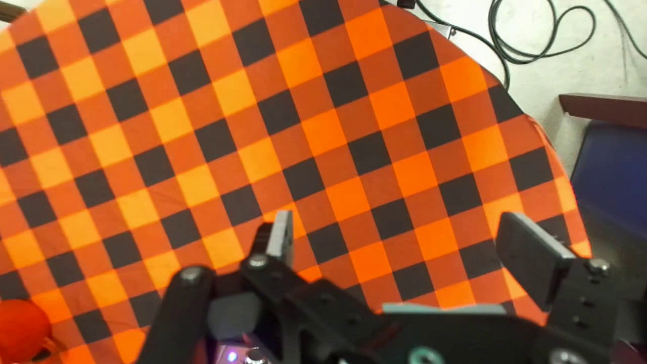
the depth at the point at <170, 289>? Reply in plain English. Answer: That's 10.3cm.
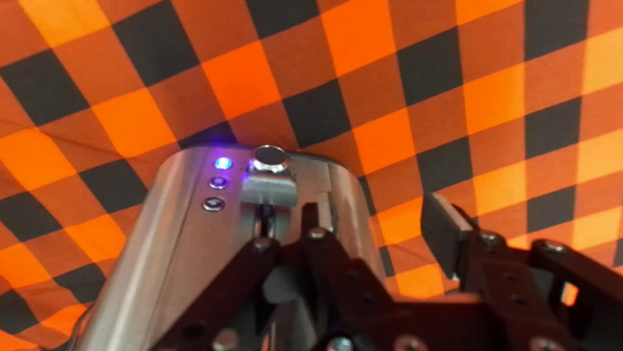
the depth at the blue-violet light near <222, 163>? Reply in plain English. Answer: That's 20.9cm.
